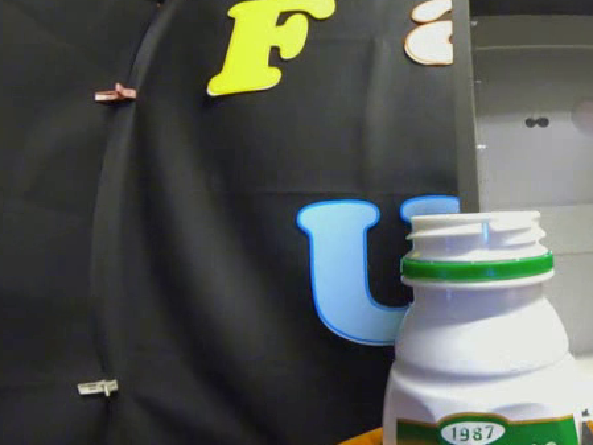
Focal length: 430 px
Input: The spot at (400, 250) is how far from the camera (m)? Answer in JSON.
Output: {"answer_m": 0.739}
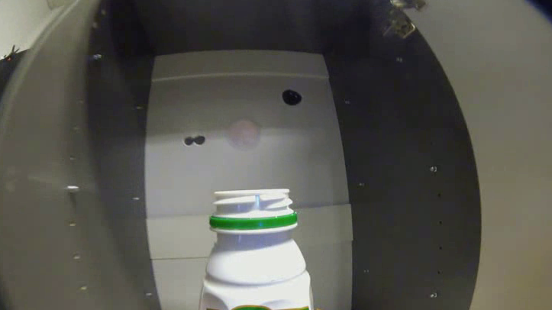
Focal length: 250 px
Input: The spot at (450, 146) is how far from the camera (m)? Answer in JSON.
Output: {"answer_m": 0.198}
